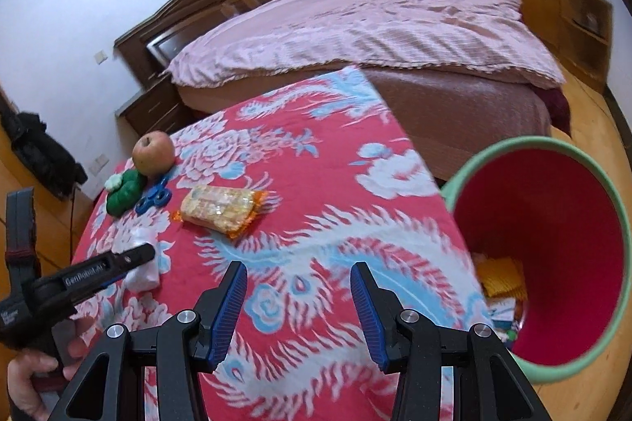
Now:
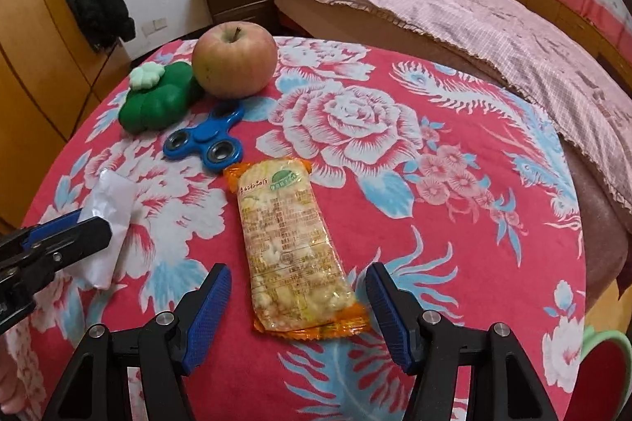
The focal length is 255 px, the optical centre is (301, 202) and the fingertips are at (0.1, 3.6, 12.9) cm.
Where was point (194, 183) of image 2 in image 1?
[154, 216]
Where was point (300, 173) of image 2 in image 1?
[201, 186]
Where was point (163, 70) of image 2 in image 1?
[121, 176]
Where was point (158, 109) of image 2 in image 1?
[127, 195]
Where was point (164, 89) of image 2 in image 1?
[126, 184]
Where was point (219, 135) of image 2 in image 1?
[159, 190]
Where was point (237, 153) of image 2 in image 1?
[168, 193]
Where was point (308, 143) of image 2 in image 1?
[197, 173]
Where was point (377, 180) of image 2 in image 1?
[227, 168]
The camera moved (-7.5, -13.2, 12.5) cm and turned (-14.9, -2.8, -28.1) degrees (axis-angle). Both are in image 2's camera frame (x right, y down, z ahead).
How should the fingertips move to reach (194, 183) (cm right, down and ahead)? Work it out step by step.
Match in image 1: (154, 216)
Lens distortion: too large to triangulate
Depth: about 16.2 cm
Right of the camera: about -7.3 cm
Down from the camera: about -1.3 cm
Offset = (right, down, depth) - fingertips = (-7.3, -1.3, 16.2) - (0.1, 3.6, 12.9) = (-7.4, -4.9, 3.3) cm
Between the fingers? no
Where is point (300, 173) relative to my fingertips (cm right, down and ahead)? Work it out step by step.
Match in image 1: (201, 186)
Lens distortion: too large to triangulate
Depth: about 13.2 cm
Right of the camera = (x - centre x) * depth / focal length = (300 - 301) * 13.2 / 255 = -0.1 cm
Down from the camera = (y - centre y) * depth / focal length = (173 - 202) * 13.2 / 255 = -1.5 cm
Offset = (right, down, depth) - fingertips = (-0.1, -1.5, 13.2) - (0.1, 3.6, 12.9) = (-0.2, -5.1, 0.3) cm
Between the fingers? no
